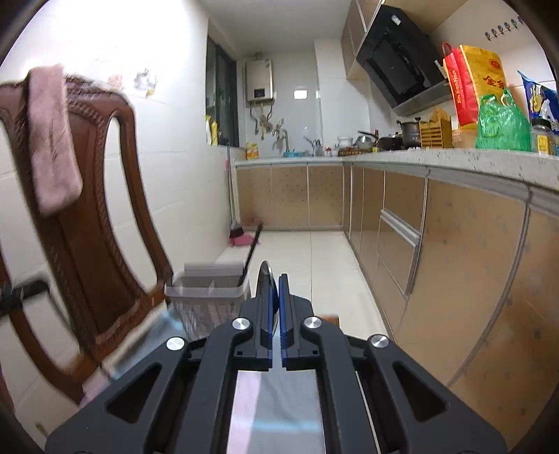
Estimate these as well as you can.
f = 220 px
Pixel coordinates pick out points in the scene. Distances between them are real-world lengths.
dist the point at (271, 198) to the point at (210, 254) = 0.96 meters.
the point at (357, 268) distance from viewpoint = 1.49 meters.
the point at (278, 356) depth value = 0.34 meters.
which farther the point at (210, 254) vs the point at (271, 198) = The point at (271, 198).
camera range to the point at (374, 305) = 1.07 meters.
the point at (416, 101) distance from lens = 1.11 meters.
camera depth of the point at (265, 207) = 2.34 meters.
